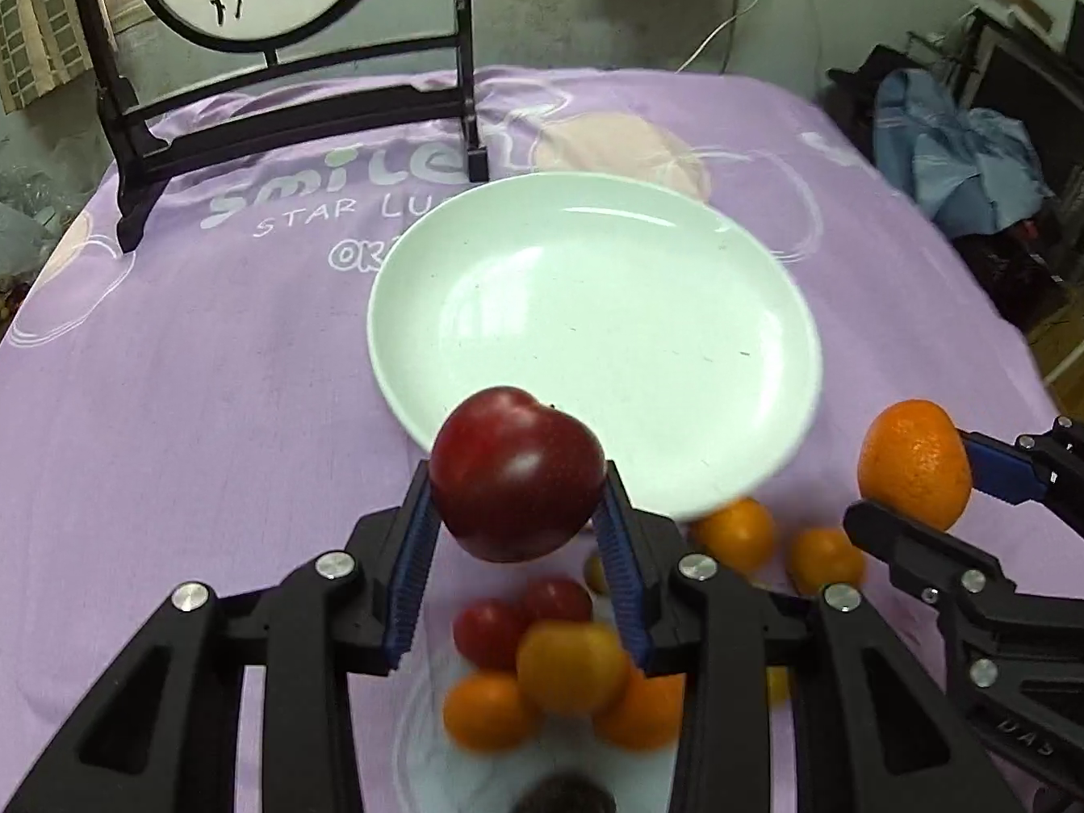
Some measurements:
How wide should I open the fingers to get around the dark fruit @ x=516, y=469 in cm? Number only.
Answer: 3.6
From this vantage point, how far off is the purple cloth in cm? Number only.
Answer: 24.7
